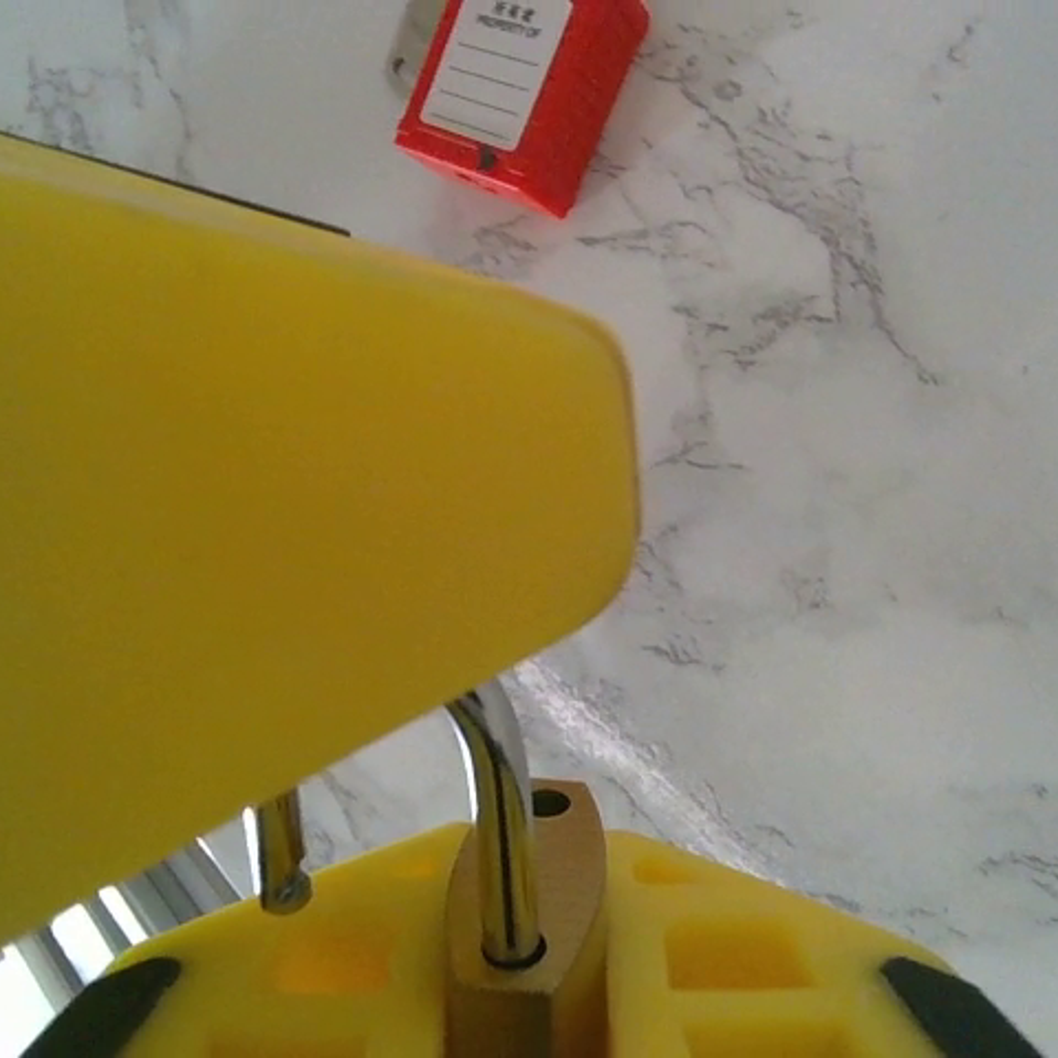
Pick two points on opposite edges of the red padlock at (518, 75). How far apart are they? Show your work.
Real span: about 4.1 cm
Endpoints: (432, 40), (609, 113)
Apparent span = sqrt((609 - 432)^2 + (113 - 40)^2) = 191 px
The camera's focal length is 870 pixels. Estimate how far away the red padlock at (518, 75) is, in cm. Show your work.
Distance from the camera = focal length * real span / apparent span = 870 * 4.1 / 191 = 18.7 cm
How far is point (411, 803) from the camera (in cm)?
21.1
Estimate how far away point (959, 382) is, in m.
0.152
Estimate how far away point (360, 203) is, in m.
0.221
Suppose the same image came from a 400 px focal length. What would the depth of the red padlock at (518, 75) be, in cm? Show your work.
Distance from the camera = focal length * real span / apparent span = 400 * 4.1 / 191 = 8.6 cm
